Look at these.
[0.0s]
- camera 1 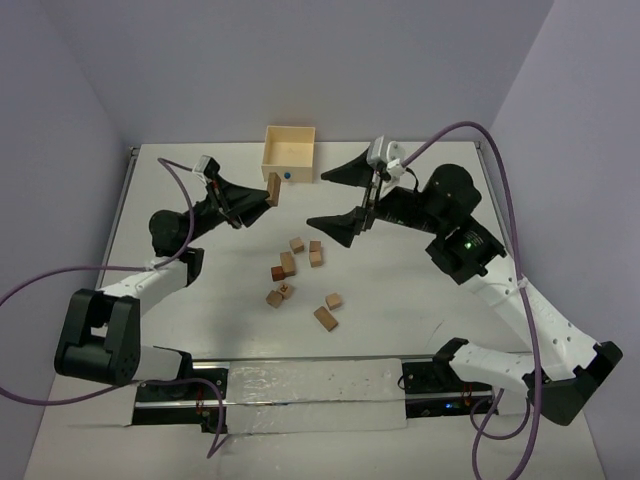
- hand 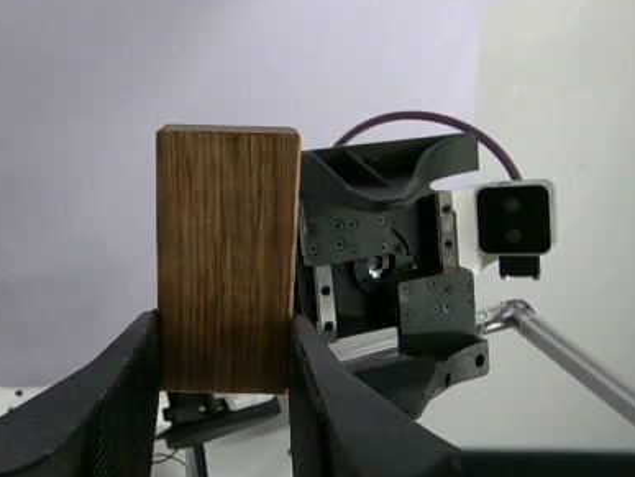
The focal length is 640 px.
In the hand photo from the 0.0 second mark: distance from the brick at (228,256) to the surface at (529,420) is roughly 57 in
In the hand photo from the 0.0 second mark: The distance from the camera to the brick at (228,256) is 6 in.
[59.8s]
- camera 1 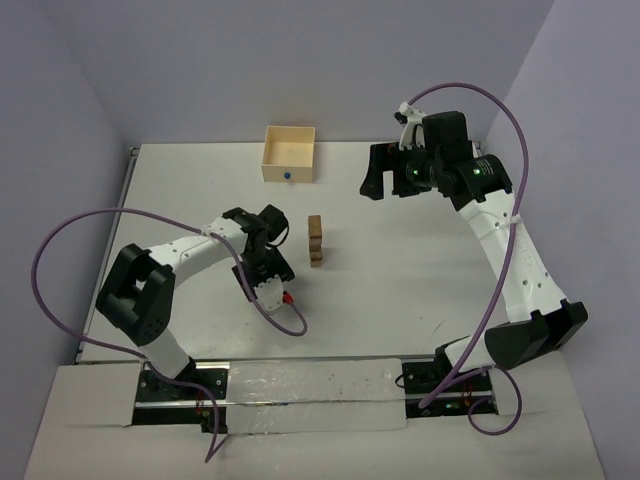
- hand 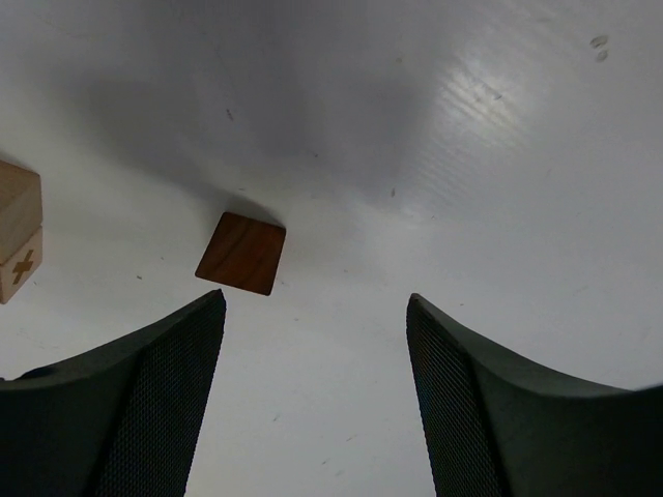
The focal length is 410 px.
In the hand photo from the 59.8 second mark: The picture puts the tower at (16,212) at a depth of 7 in.
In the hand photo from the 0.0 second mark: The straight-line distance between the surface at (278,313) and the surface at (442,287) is 10 in.
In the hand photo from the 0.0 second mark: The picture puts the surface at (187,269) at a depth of 6 in.
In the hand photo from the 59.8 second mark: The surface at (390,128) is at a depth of 6 in.
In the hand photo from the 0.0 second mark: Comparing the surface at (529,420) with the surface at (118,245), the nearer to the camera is the surface at (118,245).
